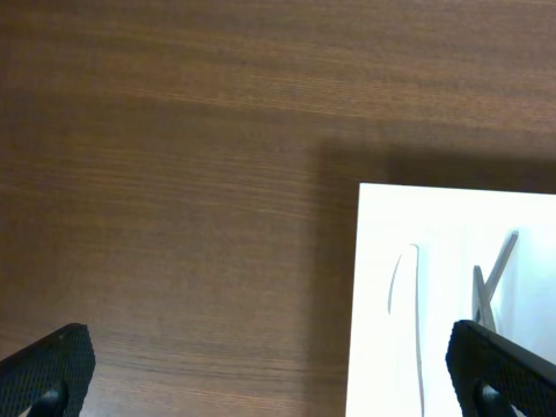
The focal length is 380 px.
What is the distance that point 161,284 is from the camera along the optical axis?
36.8cm

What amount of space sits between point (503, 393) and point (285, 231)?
0.294m

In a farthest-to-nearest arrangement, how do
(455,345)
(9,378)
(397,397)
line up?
(397,397)
(455,345)
(9,378)

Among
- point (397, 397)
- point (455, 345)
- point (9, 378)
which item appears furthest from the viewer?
point (397, 397)

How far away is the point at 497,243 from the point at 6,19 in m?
0.534

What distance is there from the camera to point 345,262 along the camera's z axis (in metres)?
0.364

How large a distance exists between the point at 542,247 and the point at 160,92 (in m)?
0.381

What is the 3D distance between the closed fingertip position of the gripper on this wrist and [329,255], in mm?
274

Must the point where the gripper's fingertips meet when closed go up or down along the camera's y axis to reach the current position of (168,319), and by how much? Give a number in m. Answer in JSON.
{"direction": "down", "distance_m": 0.075}

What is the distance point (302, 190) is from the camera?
365 millimetres

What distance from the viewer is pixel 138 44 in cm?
37.2

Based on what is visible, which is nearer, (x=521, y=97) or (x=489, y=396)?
(x=489, y=396)

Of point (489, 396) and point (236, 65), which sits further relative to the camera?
point (236, 65)

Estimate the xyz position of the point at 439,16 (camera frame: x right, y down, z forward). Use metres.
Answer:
(0.157, -0.186, 0.365)

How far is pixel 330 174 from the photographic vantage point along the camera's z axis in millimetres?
365

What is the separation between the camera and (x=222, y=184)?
0.368m

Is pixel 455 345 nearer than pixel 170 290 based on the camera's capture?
Yes

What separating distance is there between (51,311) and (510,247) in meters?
0.450

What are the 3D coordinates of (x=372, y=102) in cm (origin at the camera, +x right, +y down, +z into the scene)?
(9.1, -10.3, 36.5)

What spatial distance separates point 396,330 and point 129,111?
0.337m

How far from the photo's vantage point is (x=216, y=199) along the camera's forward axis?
0.368 metres

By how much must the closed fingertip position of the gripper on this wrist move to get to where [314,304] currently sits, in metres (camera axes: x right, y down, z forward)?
(0.037, 0.058, 0.269)

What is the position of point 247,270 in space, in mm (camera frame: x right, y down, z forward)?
(-30, 60, 366)

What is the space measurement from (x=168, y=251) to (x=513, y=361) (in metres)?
0.334

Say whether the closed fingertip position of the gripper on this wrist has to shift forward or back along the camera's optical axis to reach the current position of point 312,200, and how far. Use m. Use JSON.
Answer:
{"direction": "forward", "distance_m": 0.270}

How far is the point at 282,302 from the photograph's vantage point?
365 mm

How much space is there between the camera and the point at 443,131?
0.363m
